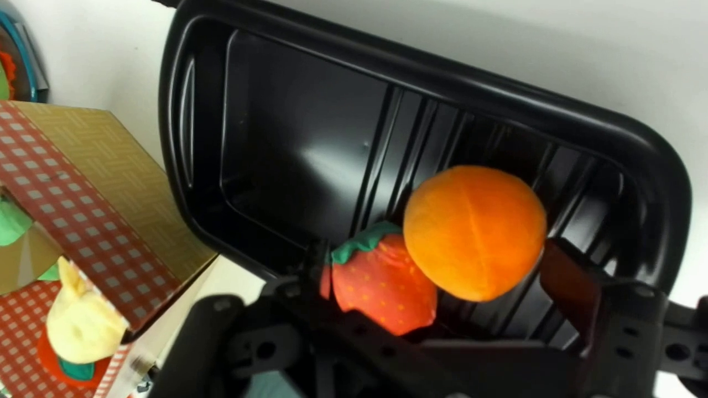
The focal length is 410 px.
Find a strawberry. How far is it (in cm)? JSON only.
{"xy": [384, 282], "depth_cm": 17.9}
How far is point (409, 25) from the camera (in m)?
0.174
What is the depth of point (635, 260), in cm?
14.3
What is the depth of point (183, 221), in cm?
27.3
